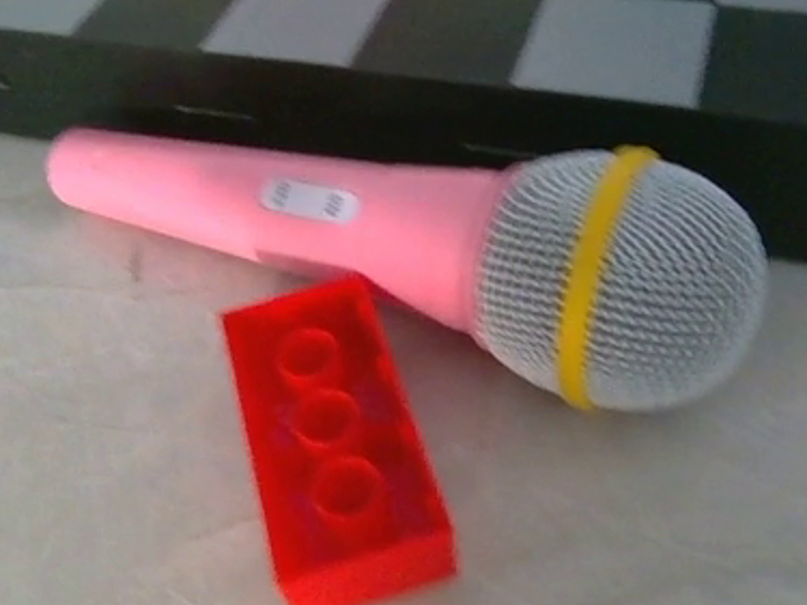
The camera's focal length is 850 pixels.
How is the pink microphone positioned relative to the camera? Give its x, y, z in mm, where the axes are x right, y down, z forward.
(7, -19, 170)
